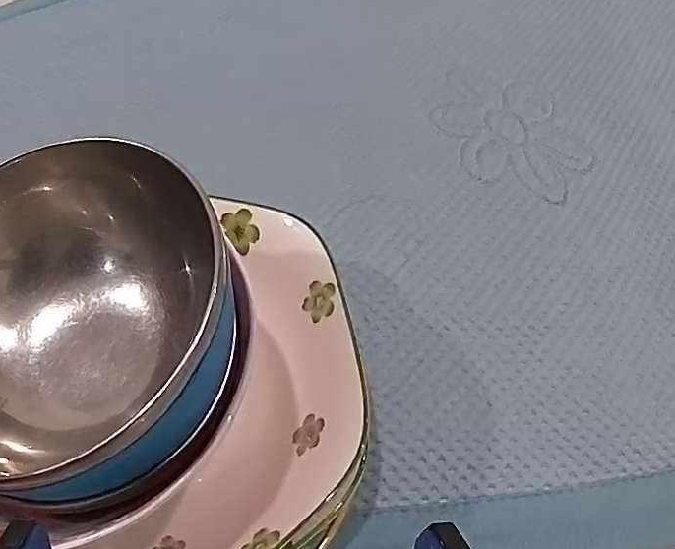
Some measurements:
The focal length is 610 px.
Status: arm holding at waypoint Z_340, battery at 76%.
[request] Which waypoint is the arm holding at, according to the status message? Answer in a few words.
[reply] Waypoint Z_340
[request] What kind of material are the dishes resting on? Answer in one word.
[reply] Fabric
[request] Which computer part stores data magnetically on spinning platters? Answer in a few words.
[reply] A hard disk drive
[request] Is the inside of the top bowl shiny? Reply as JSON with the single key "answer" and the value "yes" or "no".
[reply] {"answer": "yes"}
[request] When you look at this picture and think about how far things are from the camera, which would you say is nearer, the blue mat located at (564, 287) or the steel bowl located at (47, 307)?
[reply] Closer: the steel bowl
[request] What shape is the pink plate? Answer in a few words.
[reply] Square with rounded corners
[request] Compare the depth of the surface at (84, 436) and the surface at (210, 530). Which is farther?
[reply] Probably the surface at (210, 530).
